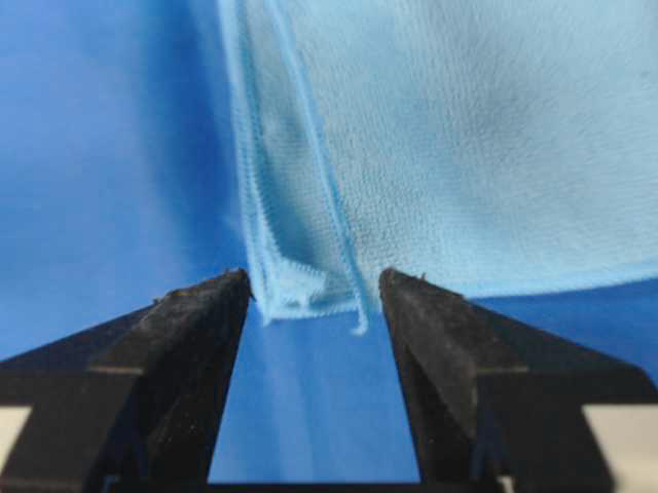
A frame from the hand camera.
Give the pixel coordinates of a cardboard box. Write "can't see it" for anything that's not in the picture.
can't see it
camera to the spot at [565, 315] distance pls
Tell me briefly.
23.6 centimeters, roughly.
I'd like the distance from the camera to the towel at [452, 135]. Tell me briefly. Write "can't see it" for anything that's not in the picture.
Looks like 22.2 centimeters.
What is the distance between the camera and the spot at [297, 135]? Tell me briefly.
The depth is 22.9 centimeters.
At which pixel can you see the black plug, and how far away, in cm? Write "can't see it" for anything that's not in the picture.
can't see it
